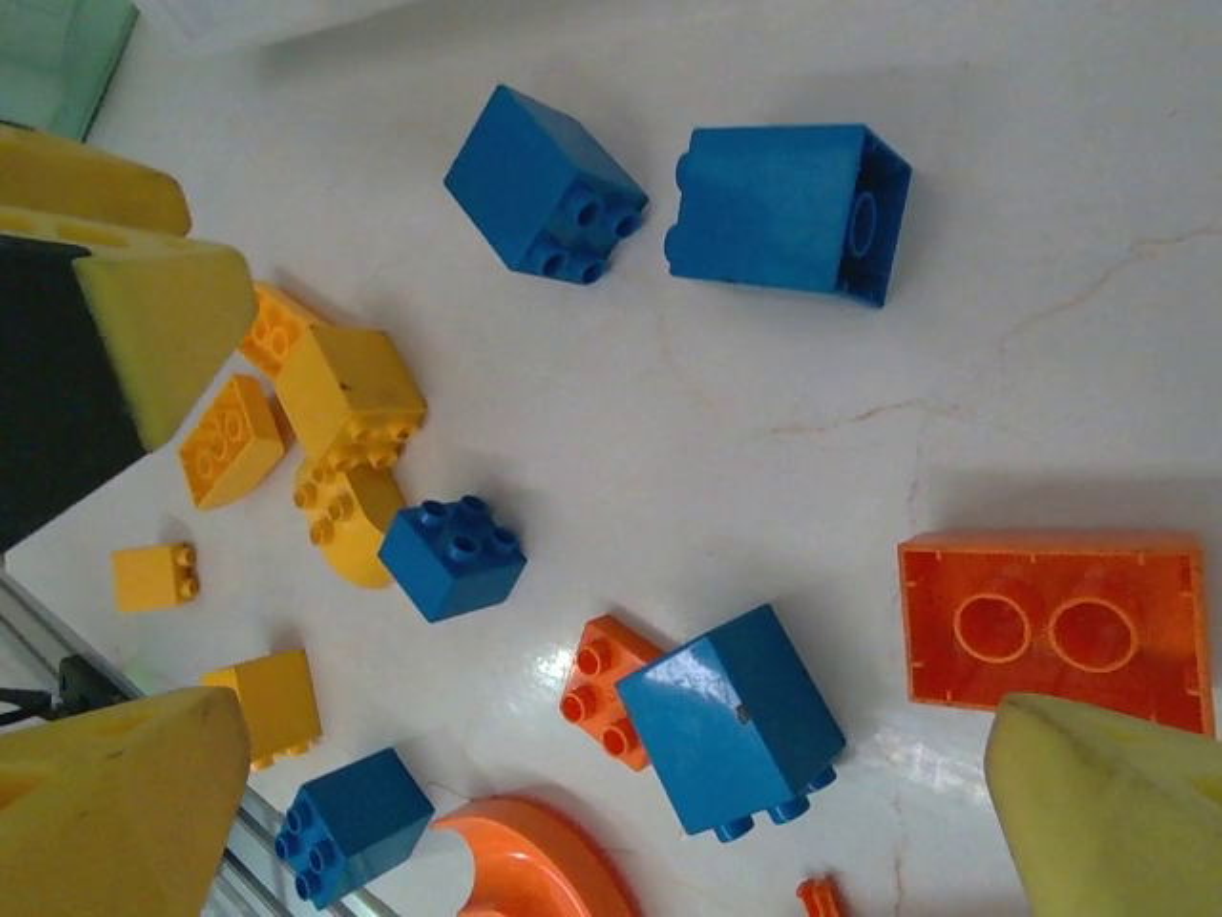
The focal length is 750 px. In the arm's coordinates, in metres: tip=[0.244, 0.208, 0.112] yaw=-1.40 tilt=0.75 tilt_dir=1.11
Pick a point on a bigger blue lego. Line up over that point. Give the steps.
Bigger blue lego: at (739, 734)
Spot straight below the gripper: (872, 587)
Gap right in the image ~ -0.017 m
Gap up in the image ~ -0.029 m
Image right, in the arm's axes = (cos(yaw), sin(yaw)) = (cos(-1.40), sin(-1.40)) = (0.170, -0.985)
Image up, in the arm's axes = (-sin(yaw), cos(yaw)) = (0.985, 0.170)
Move = gap right * image right + gap up * image up = -0.017 * (0.170, -0.985) + (-0.029) * (0.985, 0.170) = (-0.031, 0.012) m
New position = tip + move = (0.244, 0.208) + (-0.031, 0.012) = (0.213, 0.220) m
Length of the move = sqrt((-0.031)**2 + 0.012**2) = 0.033 m
Lined up before the move (within 0.02 m)? 0.033 >= 0.02, so no
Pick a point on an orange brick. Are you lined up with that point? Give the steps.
Orange brick: at (1075, 616)
Spot straight below the gripper: (872, 587)
Gap right in the image ~ 0.042 m
Gap up in the image ~ 0.004 m
Image right, in the arm's axes = (cos(yaw), sin(yaw)) = (cos(-1.40), sin(-1.40)) = (0.170, -0.985)
Image up, in the arm's axes = (-sin(yaw), cos(yaw)) = (0.985, 0.170)
Move = gap right * image right + gap up * image up = 0.042 * (0.170, -0.985) + 0.004 * (0.985, 0.170) = (0.011, -0.041) m
New position = tip + move = (0.244, 0.208) + (0.011, -0.041) = (0.255, 0.167) m
Length of the move = sqrt(0.011**2 + (-0.041)**2) = 0.042 m
Lined up (within 0.02 m)? 0.042 >= 0.02, so no
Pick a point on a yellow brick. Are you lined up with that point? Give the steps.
Yellow brick: at (155, 577)
Spot straight below the gripper: (872, 587)
Gap right in the image ~ -0.348 m
Gap up in the image ~ -0.042 m
Image right, in the arm's axes = (cos(yaw), sin(yaw)) = (cos(-1.40), sin(-1.40)) = (0.170, -0.985)
Image up, in the arm's axes = (-sin(yaw), cos(yaw)) = (0.985, 0.170)
Move = gap right * image right + gap up * image up = -0.348 * (0.170, -0.985) + (-0.042) * (0.985, 0.170) = (-0.101, 0.336) m
New position = tip + move = (0.244, 0.208) + (-0.101, 0.336) = (0.143, 0.544) m
Length of the move = sqrt((-0.101)**2 + 0.336**2) = 0.351 m
Lined up (within 0.02 m)? 0.351 >= 0.02, so no
